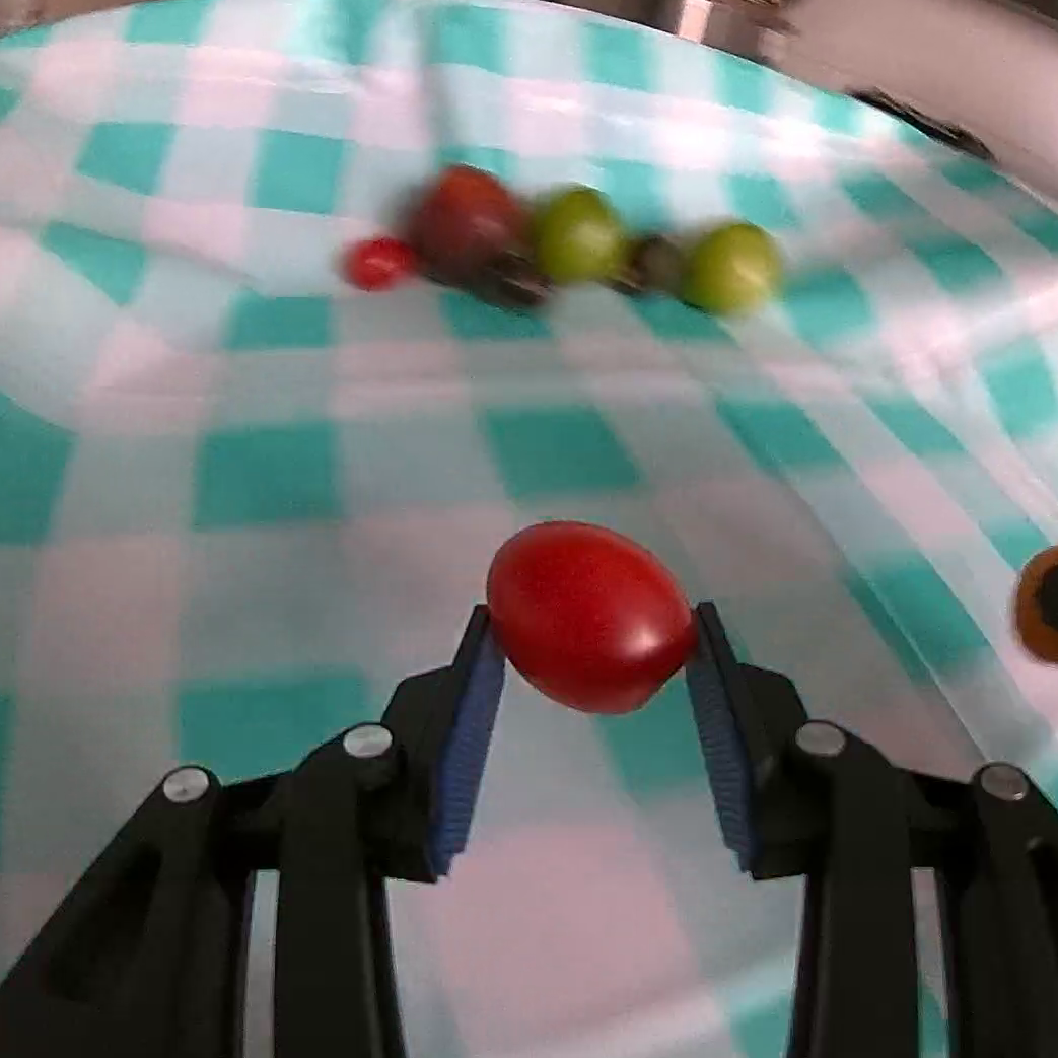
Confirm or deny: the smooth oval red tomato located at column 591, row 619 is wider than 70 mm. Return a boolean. false
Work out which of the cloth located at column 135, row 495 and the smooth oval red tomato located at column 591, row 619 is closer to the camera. the smooth oval red tomato
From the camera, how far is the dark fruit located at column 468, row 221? around 307 mm
